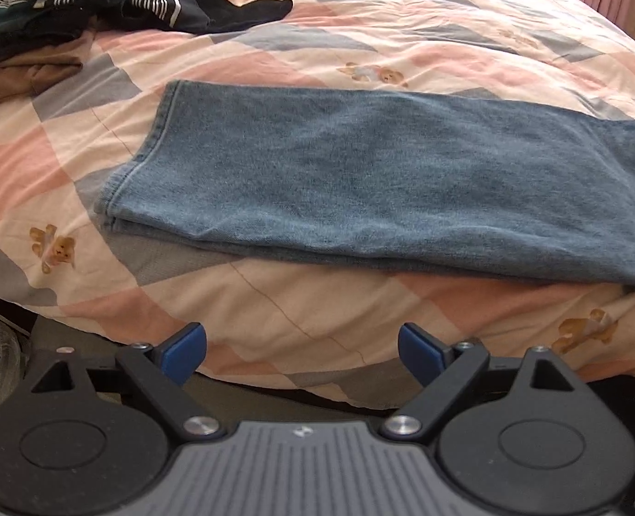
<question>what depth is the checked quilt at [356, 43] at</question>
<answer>37.4 centimetres</answer>
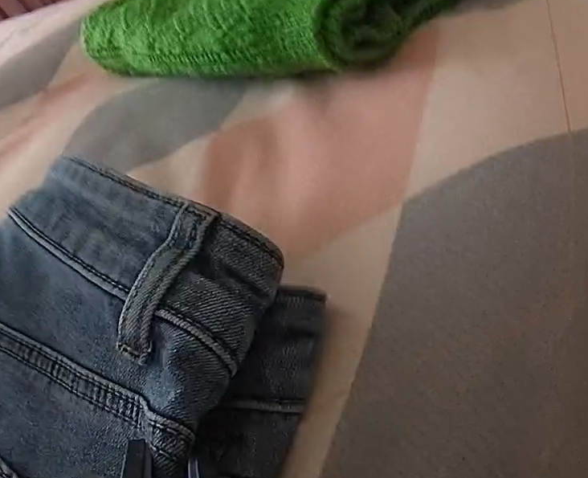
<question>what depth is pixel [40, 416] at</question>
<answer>17.7 centimetres</answer>
